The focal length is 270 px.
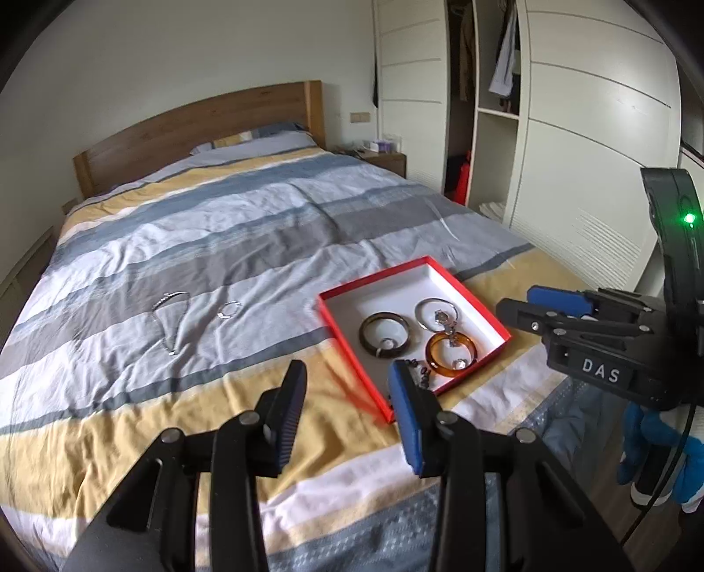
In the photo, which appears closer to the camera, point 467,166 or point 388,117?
point 467,166

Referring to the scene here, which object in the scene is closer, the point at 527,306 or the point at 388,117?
the point at 527,306

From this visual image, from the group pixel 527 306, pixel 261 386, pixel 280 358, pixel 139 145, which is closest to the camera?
pixel 527 306

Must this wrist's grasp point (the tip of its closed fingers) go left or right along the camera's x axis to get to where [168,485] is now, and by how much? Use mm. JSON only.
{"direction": "left", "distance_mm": 48}

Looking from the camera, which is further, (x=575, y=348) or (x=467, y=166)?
(x=467, y=166)

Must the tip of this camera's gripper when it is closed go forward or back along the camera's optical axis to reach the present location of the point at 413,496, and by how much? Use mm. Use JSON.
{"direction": "forward", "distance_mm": 70}

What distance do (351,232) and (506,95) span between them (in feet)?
3.829

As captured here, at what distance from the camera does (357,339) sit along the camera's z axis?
1.232 feet

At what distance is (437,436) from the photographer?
0.076 m

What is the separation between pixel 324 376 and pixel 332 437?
0.273 ft

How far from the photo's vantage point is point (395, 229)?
596 mm

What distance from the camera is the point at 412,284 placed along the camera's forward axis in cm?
45.4

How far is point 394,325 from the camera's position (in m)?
0.393

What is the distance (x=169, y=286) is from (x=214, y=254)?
5.23 inches

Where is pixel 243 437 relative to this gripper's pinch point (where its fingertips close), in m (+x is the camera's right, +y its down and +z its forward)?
(-0.031, 0.008, -0.062)

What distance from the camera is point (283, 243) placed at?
56.7 cm

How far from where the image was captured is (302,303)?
16.95 inches

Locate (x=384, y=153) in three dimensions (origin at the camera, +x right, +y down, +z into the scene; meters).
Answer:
(0.264, -1.039, 1.764)

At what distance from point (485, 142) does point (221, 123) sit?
1666 mm

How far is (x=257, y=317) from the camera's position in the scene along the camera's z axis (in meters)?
0.415

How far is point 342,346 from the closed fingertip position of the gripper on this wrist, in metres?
0.223

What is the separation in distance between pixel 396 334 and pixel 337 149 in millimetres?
1884

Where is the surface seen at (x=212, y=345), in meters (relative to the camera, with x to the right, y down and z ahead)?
(-0.209, 0.075, 0.374)

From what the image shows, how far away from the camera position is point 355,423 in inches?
11.04

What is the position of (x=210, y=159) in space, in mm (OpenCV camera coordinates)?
(-801, -794, 1272)

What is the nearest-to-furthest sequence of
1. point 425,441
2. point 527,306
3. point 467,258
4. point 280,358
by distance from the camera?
1. point 425,441
2. point 527,306
3. point 280,358
4. point 467,258

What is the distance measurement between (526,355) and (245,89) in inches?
78.56
